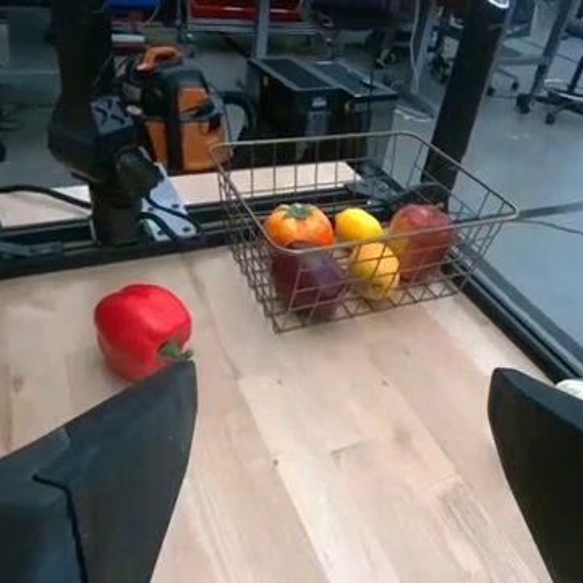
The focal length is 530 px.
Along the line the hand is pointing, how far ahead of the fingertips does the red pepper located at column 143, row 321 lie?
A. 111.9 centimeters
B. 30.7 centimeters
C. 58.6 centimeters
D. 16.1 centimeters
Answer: B
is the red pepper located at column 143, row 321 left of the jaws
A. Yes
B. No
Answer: A
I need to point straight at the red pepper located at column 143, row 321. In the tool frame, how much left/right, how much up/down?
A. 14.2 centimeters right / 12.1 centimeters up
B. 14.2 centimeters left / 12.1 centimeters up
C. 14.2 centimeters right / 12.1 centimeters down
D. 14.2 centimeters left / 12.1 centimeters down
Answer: D
